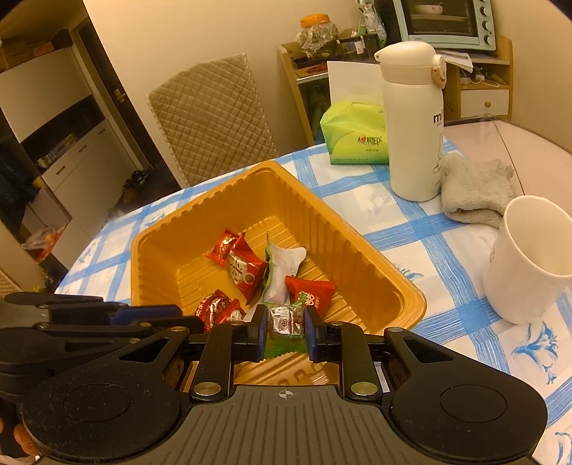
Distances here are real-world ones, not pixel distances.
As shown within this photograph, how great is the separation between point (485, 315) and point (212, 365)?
238mm

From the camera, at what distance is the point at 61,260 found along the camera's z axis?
5.283ft

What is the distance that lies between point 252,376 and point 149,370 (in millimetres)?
179

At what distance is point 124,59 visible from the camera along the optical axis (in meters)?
0.862

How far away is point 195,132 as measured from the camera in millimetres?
987

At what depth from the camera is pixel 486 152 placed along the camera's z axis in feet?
1.100

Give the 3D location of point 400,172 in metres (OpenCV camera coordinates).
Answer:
(0.139, -0.091, 0.295)

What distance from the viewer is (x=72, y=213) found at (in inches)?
70.26

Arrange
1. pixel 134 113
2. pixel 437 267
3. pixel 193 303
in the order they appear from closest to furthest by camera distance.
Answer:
pixel 437 267 < pixel 193 303 < pixel 134 113

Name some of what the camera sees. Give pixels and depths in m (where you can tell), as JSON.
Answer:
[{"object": "green tissue pack", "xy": [353, 142], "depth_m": 0.361}, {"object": "white mug", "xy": [528, 264]}, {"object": "white flask", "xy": [414, 121], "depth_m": 0.232}, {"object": "grey cloth", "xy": [471, 189], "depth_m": 0.251}, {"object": "green-wrapped candy", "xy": [286, 322], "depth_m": 0.126}]

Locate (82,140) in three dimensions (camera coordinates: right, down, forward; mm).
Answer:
(-2021, -1056, 1922)

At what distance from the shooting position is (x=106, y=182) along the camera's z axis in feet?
7.471

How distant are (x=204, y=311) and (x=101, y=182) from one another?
8.935 feet

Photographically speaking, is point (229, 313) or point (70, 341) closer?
point (70, 341)

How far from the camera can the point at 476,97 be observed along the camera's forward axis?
70.6 centimetres

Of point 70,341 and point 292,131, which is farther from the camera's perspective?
point 292,131

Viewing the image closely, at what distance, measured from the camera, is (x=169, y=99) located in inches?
34.69

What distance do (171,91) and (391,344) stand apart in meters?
1.133
